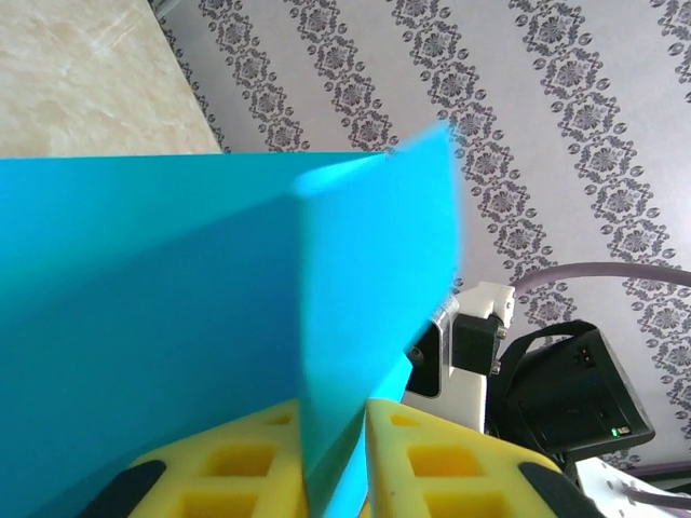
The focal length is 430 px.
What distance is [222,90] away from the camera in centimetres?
67.8

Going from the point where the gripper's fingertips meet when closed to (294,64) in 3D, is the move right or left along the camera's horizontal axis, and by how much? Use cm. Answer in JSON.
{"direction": "left", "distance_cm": 6.8}

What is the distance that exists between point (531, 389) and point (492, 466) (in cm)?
16.9

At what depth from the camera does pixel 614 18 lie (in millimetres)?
497

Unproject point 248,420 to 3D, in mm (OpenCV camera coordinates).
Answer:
(-16, 29, 78)

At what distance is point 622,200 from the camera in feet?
1.761

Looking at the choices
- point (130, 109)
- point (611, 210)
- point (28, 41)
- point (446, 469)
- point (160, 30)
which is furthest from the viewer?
point (160, 30)

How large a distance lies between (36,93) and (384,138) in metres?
0.419

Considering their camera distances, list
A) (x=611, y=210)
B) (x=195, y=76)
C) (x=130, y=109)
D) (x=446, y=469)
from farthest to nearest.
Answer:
(x=195, y=76), (x=611, y=210), (x=130, y=109), (x=446, y=469)

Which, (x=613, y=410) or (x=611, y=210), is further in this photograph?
(x=611, y=210)

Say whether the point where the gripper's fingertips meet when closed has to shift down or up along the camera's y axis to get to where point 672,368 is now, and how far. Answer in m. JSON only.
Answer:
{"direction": "down", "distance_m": 0.112}

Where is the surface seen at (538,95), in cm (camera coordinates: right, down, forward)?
(25.6, -21.4, 53.9)

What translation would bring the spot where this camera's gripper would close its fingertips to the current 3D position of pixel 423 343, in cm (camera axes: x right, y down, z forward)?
(3.3, -0.2, 7.6)

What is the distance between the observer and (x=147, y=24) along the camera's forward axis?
594 millimetres

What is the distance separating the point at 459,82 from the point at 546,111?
0.118 metres

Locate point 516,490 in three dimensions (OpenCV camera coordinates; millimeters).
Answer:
(24, 31, 56)

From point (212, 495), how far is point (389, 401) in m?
0.040

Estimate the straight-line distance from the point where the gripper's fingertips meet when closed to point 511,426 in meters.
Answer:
0.161

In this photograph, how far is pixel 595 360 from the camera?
19.7cm

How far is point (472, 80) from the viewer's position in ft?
1.840

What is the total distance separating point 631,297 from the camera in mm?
574

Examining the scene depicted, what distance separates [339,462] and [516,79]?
1.911 feet

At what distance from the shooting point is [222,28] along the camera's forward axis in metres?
0.657

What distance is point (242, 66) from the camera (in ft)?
2.173

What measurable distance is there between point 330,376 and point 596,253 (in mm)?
595

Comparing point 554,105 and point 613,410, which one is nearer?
point 613,410

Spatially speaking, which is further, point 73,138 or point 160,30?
point 160,30
